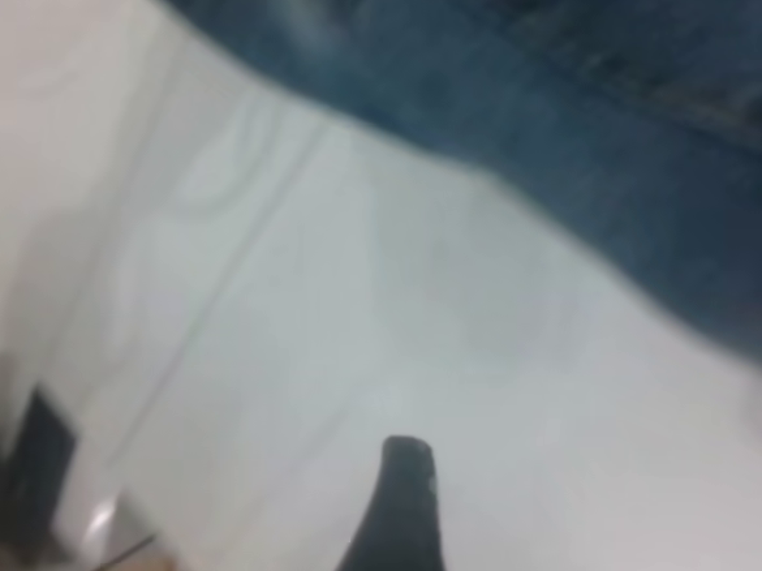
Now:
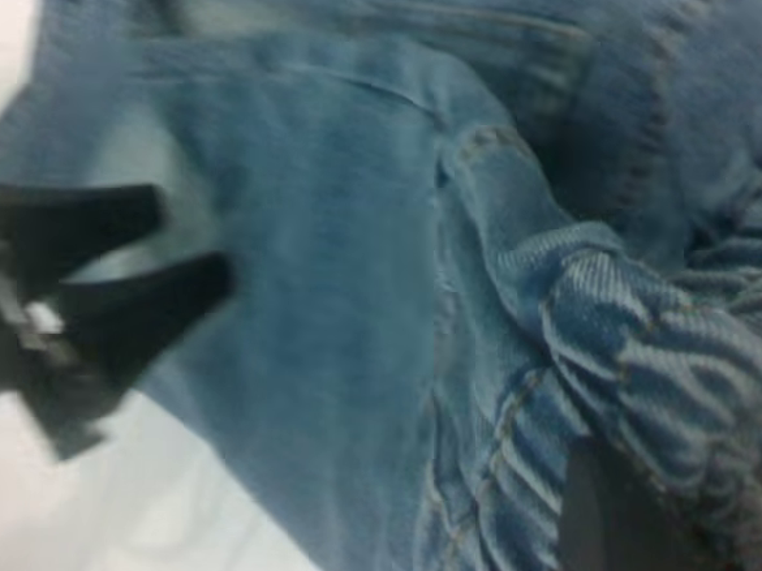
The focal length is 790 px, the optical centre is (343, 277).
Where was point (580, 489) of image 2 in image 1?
on the gripper
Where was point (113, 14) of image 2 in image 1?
out of view
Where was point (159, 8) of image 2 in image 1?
out of view
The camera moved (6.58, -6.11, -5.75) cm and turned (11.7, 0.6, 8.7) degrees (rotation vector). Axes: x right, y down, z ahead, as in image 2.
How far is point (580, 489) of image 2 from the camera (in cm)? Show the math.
Match in image 1: it moves with the camera, so can't triangulate
Depth by eye ≈ 10.8 cm
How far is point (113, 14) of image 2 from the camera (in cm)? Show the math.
Match in image 1: out of view, so can't triangulate
Depth by eye ≈ 42.4 cm
